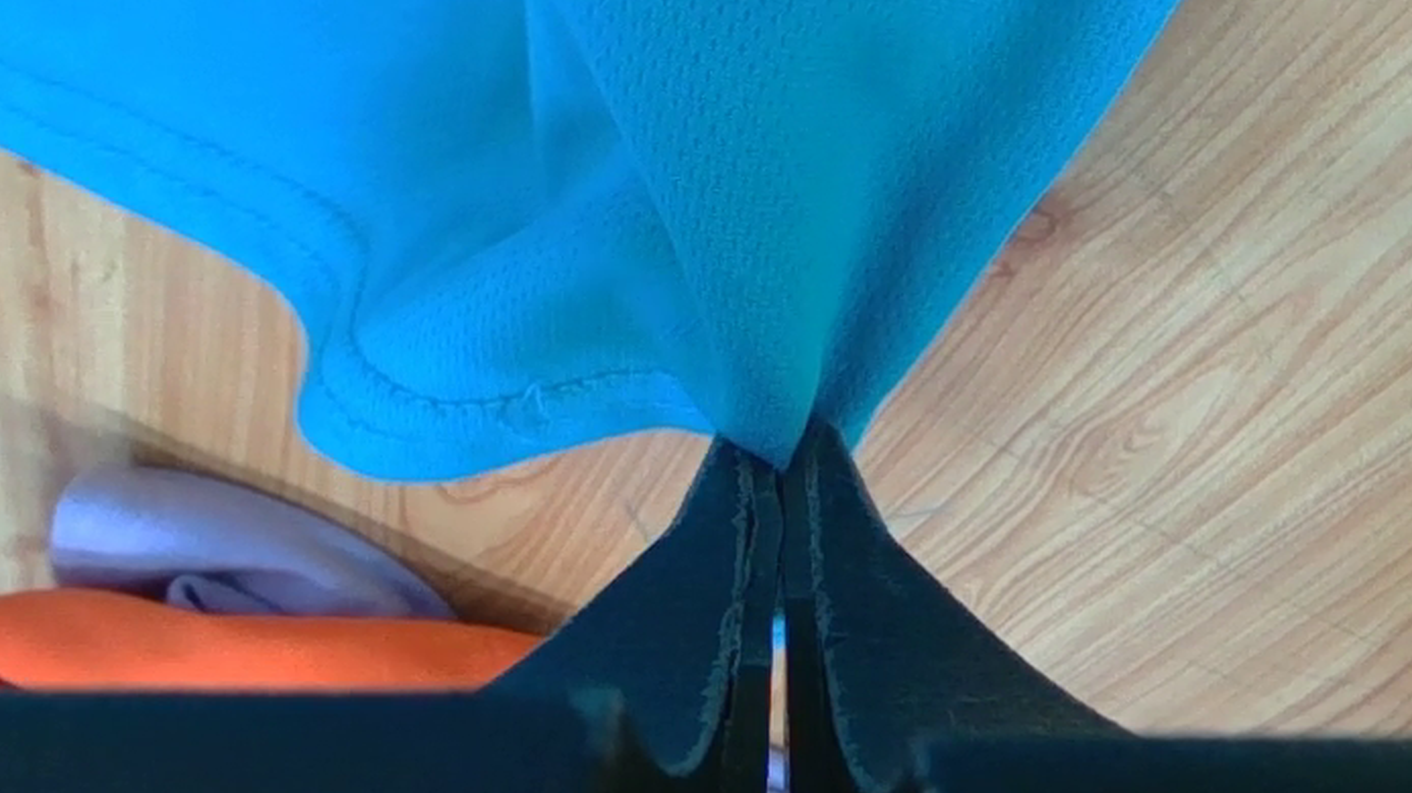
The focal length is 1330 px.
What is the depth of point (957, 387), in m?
0.191
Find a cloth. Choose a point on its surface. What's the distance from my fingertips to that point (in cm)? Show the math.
Where the fingertips would meet: pixel (784, 456), depth: about 14.9 cm
Cloth: pixel (171, 535), depth: about 25.5 cm
Forward = object depth - fingertip depth = 25.5 - 14.9 = 10.6 cm
Right of the fingertips: about -11.9 cm
Down from the fingertips: about 2.9 cm
Straight-line distance = sqrt(forward^2 + right^2 + down^2) = sqrt(10.6^2 + (-11.9)^2 + 2.9^2) = 16.2 cm
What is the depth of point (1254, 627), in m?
0.215
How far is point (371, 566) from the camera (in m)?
0.267
